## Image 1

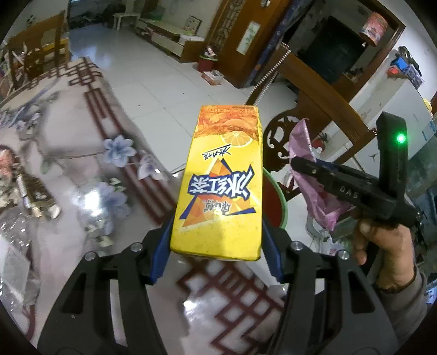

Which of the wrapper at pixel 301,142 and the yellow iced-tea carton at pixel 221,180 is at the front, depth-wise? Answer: yellow iced-tea carton
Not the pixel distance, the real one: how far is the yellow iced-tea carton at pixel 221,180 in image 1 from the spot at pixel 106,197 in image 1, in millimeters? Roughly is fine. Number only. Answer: 184
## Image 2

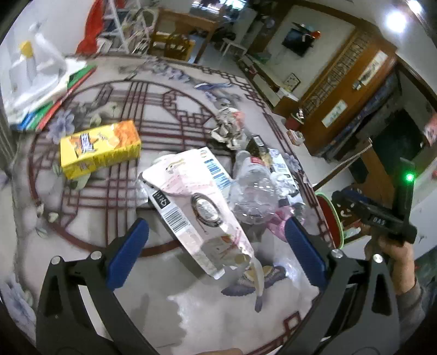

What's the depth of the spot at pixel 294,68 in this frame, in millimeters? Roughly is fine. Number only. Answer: 2437
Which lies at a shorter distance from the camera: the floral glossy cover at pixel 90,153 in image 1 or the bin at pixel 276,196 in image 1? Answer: floral glossy cover
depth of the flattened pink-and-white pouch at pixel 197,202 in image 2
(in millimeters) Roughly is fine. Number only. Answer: 171
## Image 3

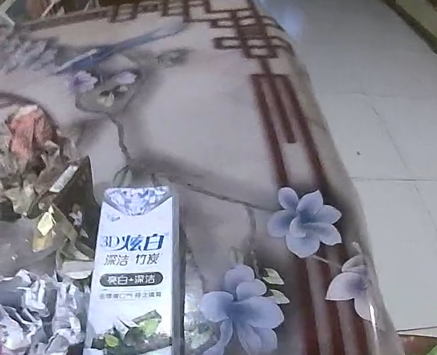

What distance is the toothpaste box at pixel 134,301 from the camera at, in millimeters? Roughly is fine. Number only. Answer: 208
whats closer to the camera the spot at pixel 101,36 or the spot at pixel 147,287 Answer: spot at pixel 147,287
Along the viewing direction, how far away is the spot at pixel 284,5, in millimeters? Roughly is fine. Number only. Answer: 2666
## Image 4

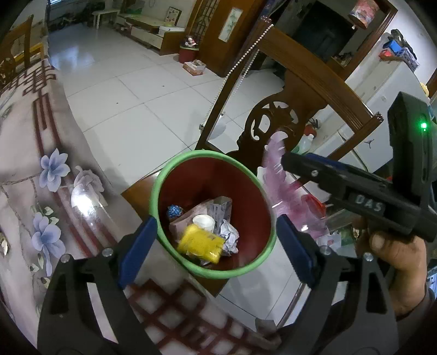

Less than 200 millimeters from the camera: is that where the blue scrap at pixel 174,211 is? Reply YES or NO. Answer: NO.
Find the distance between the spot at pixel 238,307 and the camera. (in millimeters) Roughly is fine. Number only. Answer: 727
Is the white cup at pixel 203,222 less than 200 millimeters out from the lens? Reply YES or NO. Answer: NO.
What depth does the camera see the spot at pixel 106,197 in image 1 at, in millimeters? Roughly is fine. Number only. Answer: 197
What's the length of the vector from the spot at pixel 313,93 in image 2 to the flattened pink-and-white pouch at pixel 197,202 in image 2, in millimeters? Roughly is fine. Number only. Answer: 2768
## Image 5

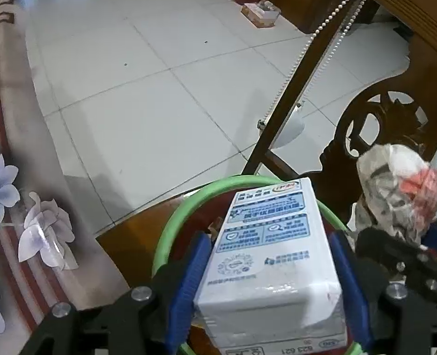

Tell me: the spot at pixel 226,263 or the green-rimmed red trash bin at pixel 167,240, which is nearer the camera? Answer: spot at pixel 226,263
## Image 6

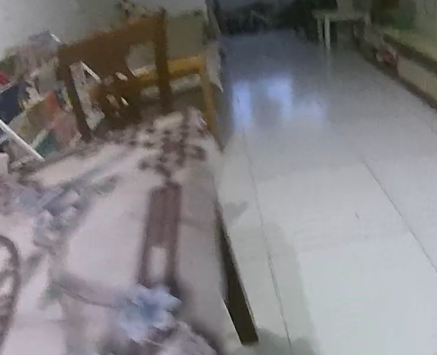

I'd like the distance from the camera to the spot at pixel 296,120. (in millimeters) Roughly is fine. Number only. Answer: 2426
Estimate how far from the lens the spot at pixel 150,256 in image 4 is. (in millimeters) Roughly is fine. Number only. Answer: 151
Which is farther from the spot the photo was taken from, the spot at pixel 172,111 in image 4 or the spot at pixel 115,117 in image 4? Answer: spot at pixel 172,111 in image 4
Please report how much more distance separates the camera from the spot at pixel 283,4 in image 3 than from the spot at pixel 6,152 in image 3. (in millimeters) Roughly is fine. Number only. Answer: 2407
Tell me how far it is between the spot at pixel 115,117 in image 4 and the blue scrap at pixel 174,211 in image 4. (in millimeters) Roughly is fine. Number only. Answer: 1083
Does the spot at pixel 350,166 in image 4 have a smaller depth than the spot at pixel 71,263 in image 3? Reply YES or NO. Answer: YES.
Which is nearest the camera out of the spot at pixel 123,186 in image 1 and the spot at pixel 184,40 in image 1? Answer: spot at pixel 123,186 in image 1
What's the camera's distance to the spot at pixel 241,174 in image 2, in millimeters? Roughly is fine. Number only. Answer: 219
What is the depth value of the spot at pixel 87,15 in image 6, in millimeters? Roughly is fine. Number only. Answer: 2502
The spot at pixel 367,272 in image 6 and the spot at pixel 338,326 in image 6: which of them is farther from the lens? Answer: spot at pixel 367,272 in image 6
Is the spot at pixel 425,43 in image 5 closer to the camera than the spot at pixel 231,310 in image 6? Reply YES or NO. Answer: YES.
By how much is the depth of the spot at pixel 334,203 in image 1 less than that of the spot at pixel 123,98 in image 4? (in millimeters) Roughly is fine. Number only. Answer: 1041
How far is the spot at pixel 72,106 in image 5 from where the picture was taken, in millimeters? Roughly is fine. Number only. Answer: 1140
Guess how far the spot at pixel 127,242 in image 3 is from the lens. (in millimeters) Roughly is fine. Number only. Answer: 238
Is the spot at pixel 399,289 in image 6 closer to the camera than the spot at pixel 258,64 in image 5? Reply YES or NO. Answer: YES.
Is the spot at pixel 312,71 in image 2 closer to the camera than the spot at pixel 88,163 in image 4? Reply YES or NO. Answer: NO.
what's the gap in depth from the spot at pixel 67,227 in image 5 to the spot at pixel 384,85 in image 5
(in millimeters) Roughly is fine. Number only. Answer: 164
